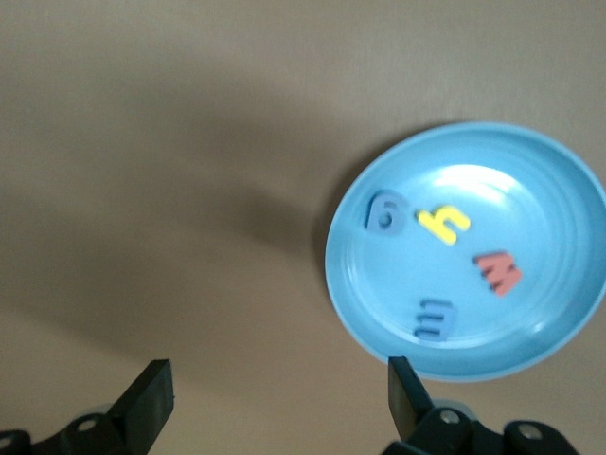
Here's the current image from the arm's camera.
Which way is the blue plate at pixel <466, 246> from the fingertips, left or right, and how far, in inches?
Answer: Should be 5.3 in right.
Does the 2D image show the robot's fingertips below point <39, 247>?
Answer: Yep.
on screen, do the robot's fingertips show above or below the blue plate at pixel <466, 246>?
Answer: The robot's fingertips appear below the blue plate at pixel <466, 246> in the photo.
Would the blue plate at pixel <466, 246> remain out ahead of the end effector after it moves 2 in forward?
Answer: Yep
